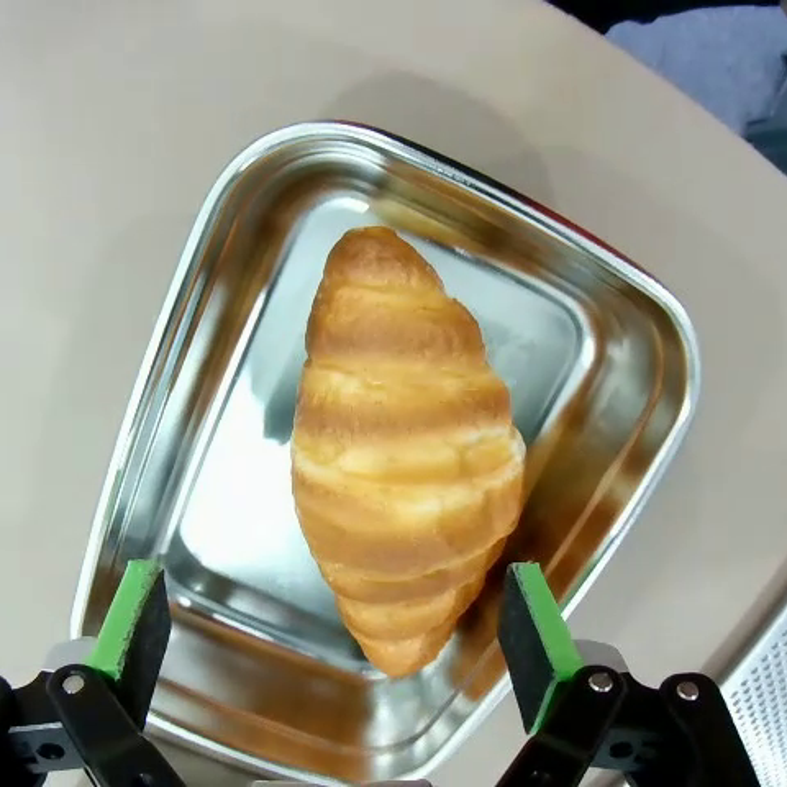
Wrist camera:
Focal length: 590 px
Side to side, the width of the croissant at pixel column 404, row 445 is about 61 mm.
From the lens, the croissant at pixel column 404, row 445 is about 147 mm away.
